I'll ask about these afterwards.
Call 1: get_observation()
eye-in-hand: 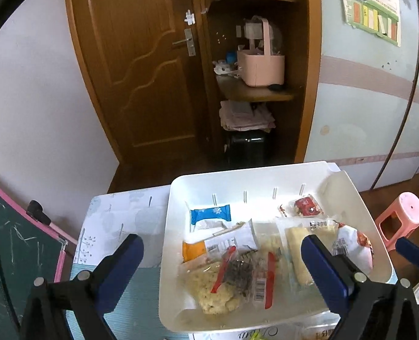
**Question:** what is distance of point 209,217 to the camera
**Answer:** About 12.7 inches

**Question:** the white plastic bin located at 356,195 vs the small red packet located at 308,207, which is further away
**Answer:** The small red packet

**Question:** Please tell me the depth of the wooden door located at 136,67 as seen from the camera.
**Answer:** About 41.9 inches

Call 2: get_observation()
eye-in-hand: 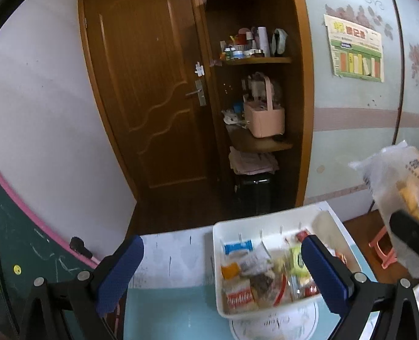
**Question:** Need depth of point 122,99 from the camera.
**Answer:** About 48.7 inches

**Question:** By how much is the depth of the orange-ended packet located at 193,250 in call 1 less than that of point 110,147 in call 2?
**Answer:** 43.1 inches

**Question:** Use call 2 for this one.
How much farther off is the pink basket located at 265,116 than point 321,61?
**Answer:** About 11.4 inches

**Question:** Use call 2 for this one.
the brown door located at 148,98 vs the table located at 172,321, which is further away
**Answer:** The brown door

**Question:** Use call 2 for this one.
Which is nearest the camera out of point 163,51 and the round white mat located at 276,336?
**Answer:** The round white mat located at 276,336

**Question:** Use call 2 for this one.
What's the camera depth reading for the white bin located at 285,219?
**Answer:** About 18.3 inches

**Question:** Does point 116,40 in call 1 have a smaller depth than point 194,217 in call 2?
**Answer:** Yes

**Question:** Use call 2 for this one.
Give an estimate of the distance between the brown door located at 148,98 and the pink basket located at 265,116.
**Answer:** About 33.8 inches

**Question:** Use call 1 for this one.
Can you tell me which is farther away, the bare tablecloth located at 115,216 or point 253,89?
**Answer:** Point 253,89

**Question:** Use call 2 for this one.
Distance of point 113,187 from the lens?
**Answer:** About 53.3 inches

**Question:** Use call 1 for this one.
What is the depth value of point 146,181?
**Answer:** About 56.0 inches

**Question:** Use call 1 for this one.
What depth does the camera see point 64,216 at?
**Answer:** About 31.9 inches

